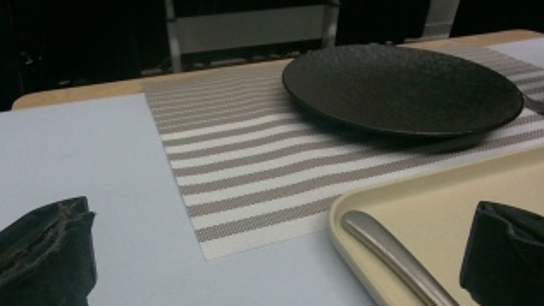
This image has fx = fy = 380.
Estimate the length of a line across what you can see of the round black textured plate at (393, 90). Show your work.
True size ≈ 20.1 cm
Opposite edges: (282, 76), (521, 105)
Size in pixels = √((521 − 282)² + (105 − 76)²) = 241 px
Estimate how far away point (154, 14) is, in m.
1.543
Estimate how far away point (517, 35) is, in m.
0.599
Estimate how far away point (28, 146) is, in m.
0.304
